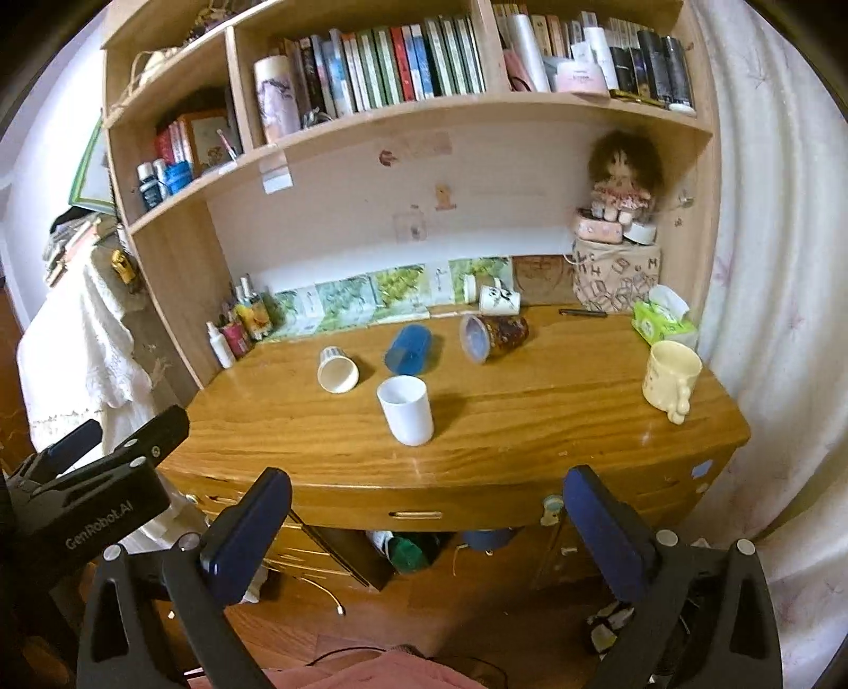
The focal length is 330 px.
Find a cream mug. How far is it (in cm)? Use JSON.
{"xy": [669, 379], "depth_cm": 38.4}
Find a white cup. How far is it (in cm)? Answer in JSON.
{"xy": [406, 409], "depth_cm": 42.0}
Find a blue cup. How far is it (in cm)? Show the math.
Location: (408, 349)
Edge pixels: (393, 340), (429, 362)
Apparent size = sqrt((429 - 393)^2 + (362 - 340)^2) = 42 px
Physical size ≈ 7.5 cm
Distance = focal length * physical size / apparent size = 330 * 7.5 / 42 = 58.9 cm
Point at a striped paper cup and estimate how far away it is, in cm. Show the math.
Location: (338, 370)
Edge pixels: (317, 370), (358, 370)
Apparent size = 358 - 317 = 41 px
Physical size ≈ 7.6 cm
Distance = focal length * physical size / apparent size = 330 * 7.6 / 41 = 61.2 cm
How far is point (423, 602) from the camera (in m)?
0.87
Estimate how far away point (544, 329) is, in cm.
65.7
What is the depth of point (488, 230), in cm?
71.8
